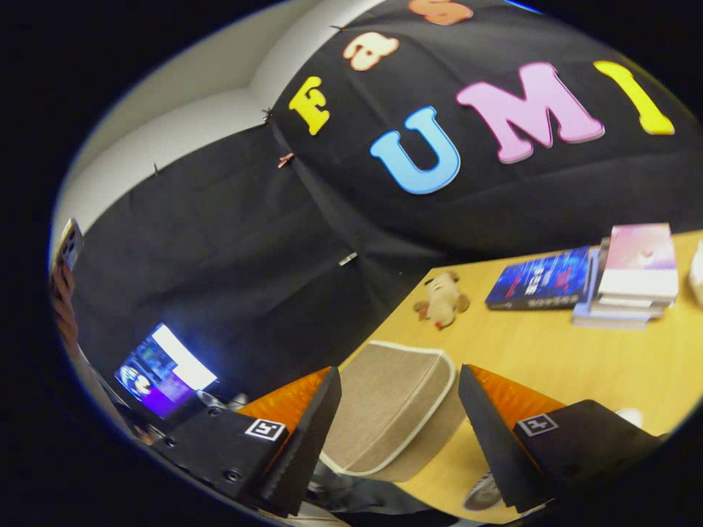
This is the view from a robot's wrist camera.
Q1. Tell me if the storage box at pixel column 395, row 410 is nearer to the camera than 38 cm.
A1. Yes.

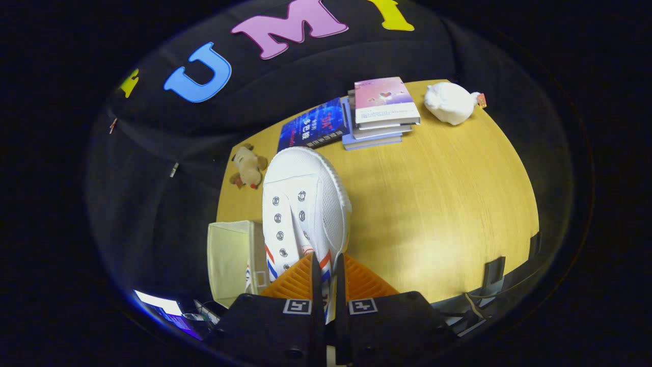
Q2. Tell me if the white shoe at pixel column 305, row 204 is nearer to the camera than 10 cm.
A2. No.

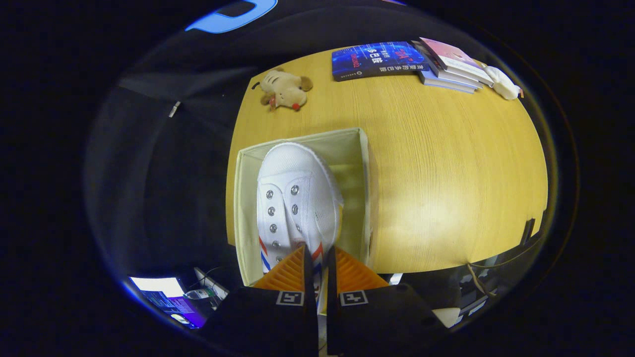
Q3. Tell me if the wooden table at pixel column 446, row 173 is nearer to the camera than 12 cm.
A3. No.

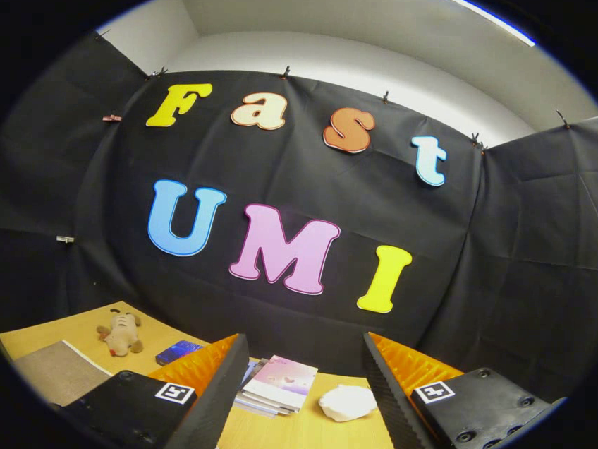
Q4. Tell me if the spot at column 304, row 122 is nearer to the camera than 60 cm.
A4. No.

